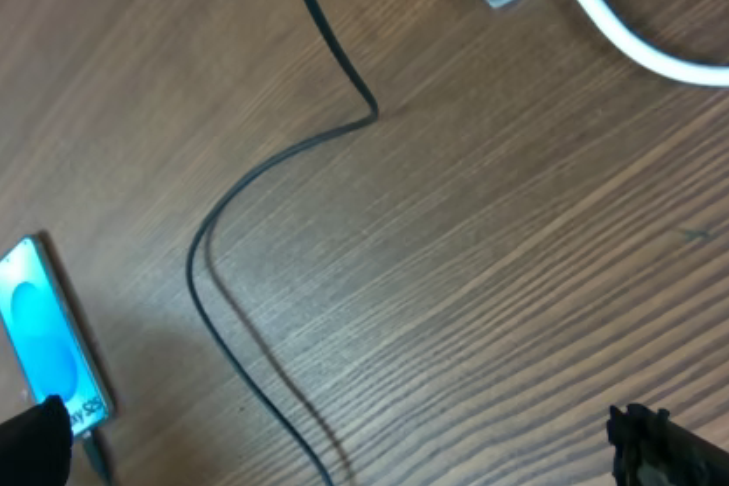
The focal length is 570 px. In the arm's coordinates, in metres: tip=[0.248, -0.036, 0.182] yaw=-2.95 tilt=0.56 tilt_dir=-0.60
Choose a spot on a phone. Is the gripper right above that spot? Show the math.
Phone: pixel (44, 334)
Where the gripper would land: (511, 284)
Error right in the picture ≈ -0.325 m
Error up in the picture ≈ -0.056 m
Picture right, in the arm's axes = (cos(yaw), sin(yaw)) = (cos(-2.95), sin(-2.95)) = (-0.982, -0.190)
Picture up, in the arm's axes = (-sin(yaw), cos(yaw)) = (0.190, -0.982)
Move = error right × picture right + error up × picture up = -0.325 × (-0.982, -0.190) + (-0.056) × (0.190, -0.982) = (0.309, 0.117) m
Goal = tip + move = (0.248, -0.036) + (0.309, 0.117) = (0.557, 0.081) m
Length of the move = √(0.309² + 0.117²) = 0.330 m
Lined up (within 0.02 m)? 0.330 ≥ 0.02, so no
